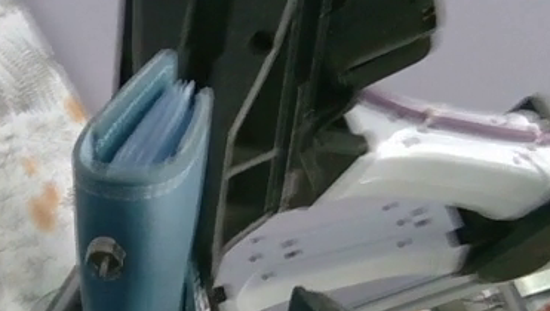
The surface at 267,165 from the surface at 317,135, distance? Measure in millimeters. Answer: Roughly 134 millimeters.
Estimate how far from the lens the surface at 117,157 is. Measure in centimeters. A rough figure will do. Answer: Roughly 11 centimeters.
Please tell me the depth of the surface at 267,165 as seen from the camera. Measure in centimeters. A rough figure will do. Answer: Roughly 23 centimeters.
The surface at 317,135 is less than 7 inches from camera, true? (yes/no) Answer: No.
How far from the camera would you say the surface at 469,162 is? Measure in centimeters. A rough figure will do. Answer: Roughly 43 centimeters.
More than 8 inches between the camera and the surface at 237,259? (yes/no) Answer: Yes.
